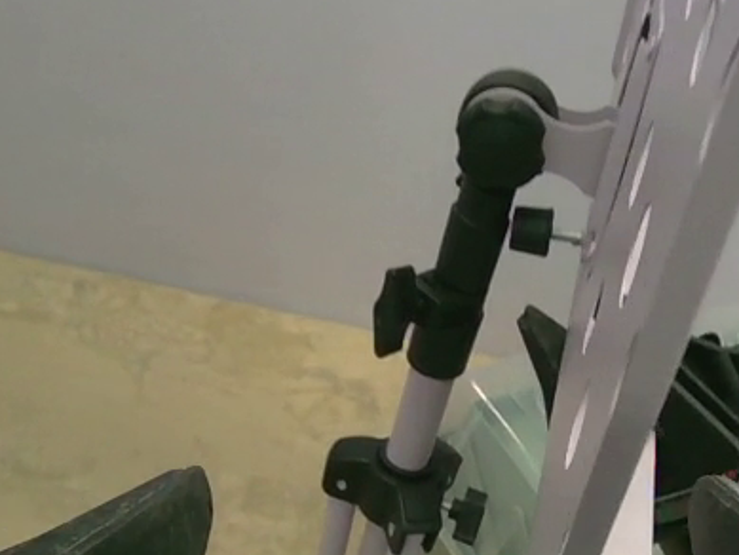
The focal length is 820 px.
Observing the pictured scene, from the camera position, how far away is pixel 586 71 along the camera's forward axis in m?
0.711

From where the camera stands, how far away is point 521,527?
539 millimetres

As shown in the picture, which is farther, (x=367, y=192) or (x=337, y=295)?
(x=337, y=295)

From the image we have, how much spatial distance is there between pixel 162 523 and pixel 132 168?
0.689 meters

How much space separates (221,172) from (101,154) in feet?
0.333

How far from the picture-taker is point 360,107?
740mm

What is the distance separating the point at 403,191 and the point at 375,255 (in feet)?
0.264

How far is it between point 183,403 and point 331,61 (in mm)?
323

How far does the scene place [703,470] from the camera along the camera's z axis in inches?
10.56

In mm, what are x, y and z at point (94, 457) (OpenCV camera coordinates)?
(-219, 146, 686)

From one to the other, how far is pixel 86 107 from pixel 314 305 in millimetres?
280

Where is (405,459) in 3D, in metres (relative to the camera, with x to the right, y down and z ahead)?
(0.016, 0.079, 0.354)

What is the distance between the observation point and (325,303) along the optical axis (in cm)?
87.4

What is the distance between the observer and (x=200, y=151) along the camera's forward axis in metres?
0.768

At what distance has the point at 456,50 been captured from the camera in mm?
704

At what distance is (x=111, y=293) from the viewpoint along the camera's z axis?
827 mm

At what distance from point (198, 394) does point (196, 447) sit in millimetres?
59

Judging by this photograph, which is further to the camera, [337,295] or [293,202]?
[337,295]

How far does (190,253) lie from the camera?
2.744ft

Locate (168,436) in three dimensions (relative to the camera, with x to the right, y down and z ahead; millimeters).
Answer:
(-169, 136, 720)

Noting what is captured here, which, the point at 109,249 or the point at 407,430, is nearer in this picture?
the point at 407,430

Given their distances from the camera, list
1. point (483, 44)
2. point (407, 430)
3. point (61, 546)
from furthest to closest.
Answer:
1. point (483, 44)
2. point (407, 430)
3. point (61, 546)

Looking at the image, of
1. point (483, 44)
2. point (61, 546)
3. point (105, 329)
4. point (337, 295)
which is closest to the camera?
point (61, 546)
